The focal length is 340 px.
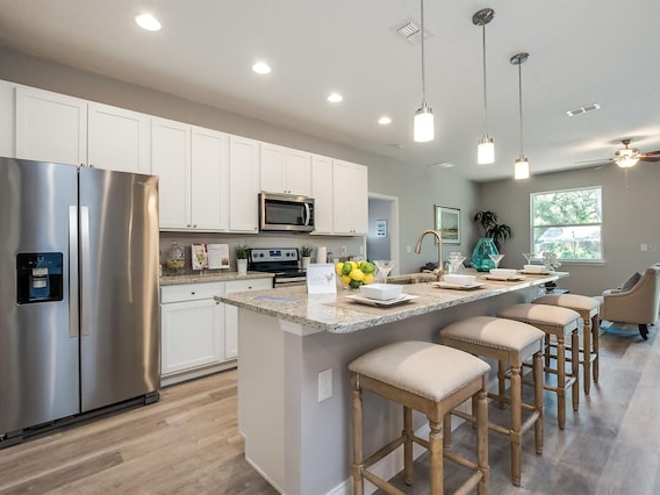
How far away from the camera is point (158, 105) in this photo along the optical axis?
3.34 m

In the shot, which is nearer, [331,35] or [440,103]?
[331,35]

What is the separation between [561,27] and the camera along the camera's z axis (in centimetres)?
245

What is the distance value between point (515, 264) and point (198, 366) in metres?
7.34

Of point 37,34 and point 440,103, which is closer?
point 37,34

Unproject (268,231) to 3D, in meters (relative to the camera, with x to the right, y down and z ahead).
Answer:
(-0.72, -0.18, 3.92)

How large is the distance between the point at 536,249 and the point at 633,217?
168 centimetres

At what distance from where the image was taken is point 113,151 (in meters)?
2.76

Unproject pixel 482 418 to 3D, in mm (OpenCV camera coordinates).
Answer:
(658, 743, 1494)

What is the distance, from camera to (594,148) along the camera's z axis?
5.47m

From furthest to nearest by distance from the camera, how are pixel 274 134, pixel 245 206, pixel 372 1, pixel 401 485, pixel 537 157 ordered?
pixel 537 157, pixel 274 134, pixel 245 206, pixel 372 1, pixel 401 485

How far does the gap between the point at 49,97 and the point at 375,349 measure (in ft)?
9.64

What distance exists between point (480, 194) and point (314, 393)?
801 centimetres

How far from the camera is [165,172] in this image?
3050mm

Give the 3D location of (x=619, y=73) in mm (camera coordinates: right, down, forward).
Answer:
(2581, -1551, 3121)

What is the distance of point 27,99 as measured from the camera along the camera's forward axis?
2357 mm

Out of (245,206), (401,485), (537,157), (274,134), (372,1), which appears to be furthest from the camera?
(537,157)

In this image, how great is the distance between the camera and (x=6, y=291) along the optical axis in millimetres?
1964

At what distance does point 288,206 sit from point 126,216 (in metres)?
1.88

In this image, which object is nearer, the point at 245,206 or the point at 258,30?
the point at 258,30

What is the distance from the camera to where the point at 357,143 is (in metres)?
5.12

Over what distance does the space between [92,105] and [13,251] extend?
135cm

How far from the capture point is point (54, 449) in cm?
196
